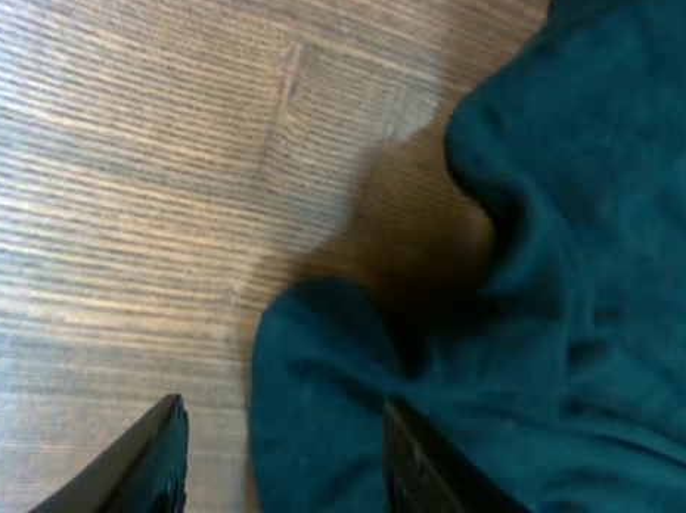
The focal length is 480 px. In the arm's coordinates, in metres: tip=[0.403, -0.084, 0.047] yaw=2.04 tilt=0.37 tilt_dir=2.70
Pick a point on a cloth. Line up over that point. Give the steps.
Cloth: at (580, 375)
Going straight down, the gripper lands at: (228, 313)
Offset right in the image ≈ 0.142 m
Offset up in the image ≈ -0.038 m
Image right, in the arm's axes = (cos(yaw), sin(yaw)) = (cos(2.04), sin(2.04)) = (-0.452, 0.892)
Image up, in the arm's axes = (-sin(yaw), cos(yaw)) = (-0.892, -0.452)
Move = offset right × image right + offset up × image up = 0.142 × (-0.452, 0.892) + (-0.038) × (-0.892, -0.452) = (-0.030, 0.144) m
Goal = tip + move = (0.403, -0.084) + (-0.030, 0.144) = (0.373, 0.060) m
Distance to move = √((-0.030)² + 0.144²) = 0.147 m
Already lined up (within 0.02 m)? 0.147 ≥ 0.02, so no
